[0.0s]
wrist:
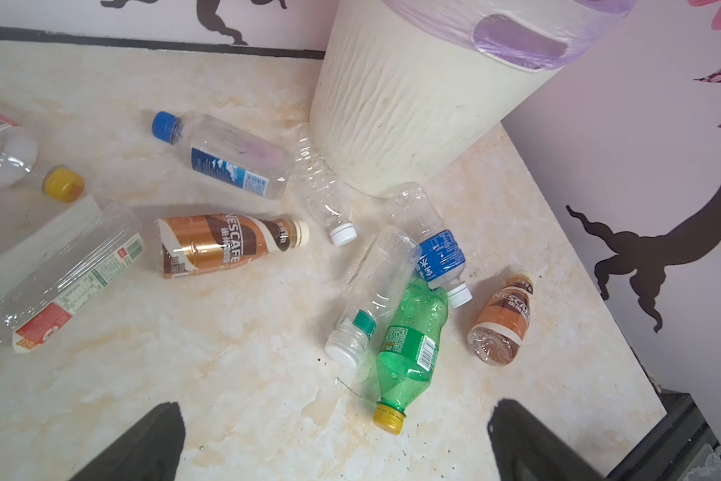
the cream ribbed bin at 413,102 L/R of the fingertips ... Right.
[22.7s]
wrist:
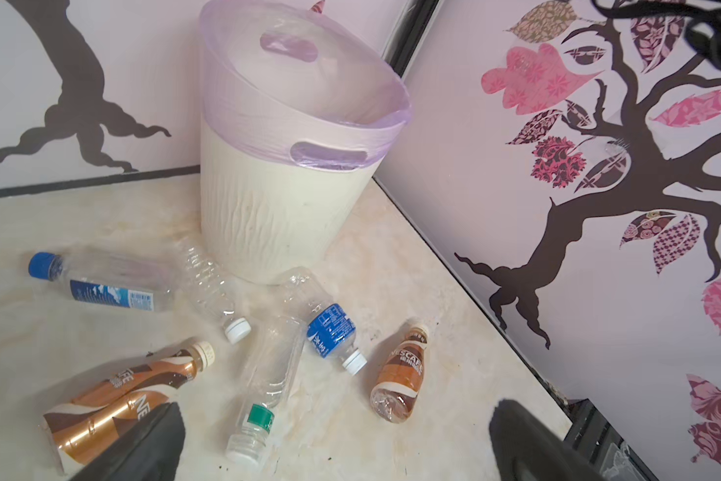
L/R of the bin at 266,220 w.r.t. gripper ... Left.
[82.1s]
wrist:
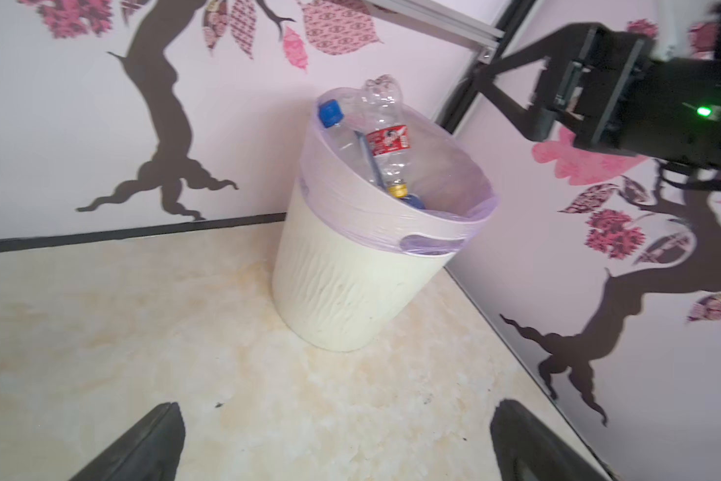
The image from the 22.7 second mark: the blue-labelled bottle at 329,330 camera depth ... 0.461 m.
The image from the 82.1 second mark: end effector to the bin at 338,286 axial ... 0.302 m.
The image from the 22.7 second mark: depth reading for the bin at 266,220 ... 0.418 m.
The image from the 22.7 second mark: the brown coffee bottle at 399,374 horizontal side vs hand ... Right.
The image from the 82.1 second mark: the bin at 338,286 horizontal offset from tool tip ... 0.007 m to the right.
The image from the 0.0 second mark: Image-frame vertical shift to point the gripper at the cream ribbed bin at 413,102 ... Up.
